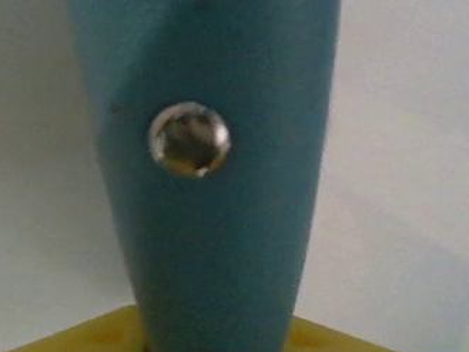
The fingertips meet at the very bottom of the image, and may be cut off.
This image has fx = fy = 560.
Query: From the hand camera, give the card holder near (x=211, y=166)'s vertical offset from the gripper centerline. No need to be exact. Reply in plain English.
Result: Just 5 cm up.
Query: how far left right up down to get on the round metal snap stud
No need to be exact. Reply in plain English.
Result: 0 cm left and 5 cm up.
